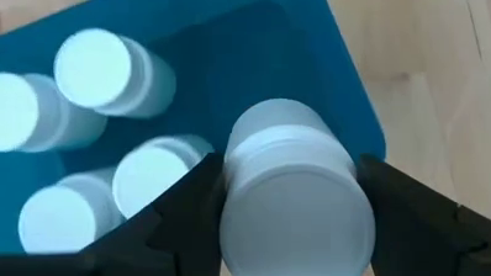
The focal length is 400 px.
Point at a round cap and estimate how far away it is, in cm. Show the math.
Pixel: (0, 106)
Endpoints: (1, 73), (1, 150)
Size in pixels = 150 − 73 = 77 px
Physical size ≈ 3.5 cm
Distance = focal length × physical size ÷ size in pixels = 400 × 3.5 ÷ 77 = 18.2 cm
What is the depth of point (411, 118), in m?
0.241
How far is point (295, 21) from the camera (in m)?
0.246
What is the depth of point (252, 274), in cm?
8.7
